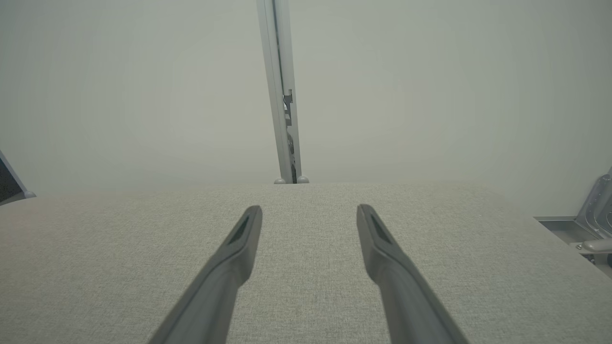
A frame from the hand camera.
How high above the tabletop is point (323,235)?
0.0 centimetres.

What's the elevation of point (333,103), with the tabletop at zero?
9.4 centimetres.

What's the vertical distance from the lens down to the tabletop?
19.8 centimetres.

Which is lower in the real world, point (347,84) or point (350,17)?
Point (347,84).

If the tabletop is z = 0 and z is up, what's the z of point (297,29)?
27.0 centimetres.

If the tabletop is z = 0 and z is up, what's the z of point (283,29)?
27.2 centimetres.

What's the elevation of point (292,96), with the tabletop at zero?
11.6 centimetres.

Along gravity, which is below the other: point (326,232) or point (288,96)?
Point (326,232).

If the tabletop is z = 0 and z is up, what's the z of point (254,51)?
22.8 centimetres.

